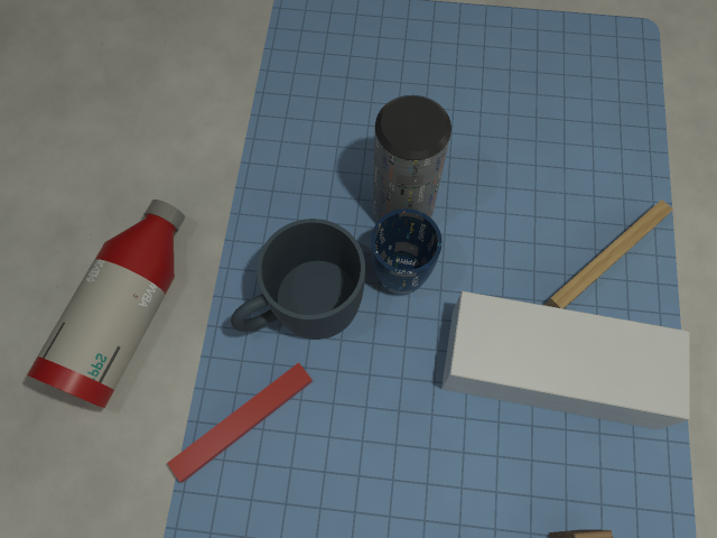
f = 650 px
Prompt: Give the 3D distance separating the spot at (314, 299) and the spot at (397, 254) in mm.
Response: 80 millimetres.

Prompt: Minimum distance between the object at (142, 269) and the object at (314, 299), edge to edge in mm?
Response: 64 millimetres.

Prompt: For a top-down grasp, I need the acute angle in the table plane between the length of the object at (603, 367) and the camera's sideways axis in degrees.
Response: 11°.

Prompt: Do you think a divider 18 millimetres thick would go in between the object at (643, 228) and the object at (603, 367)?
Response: No.

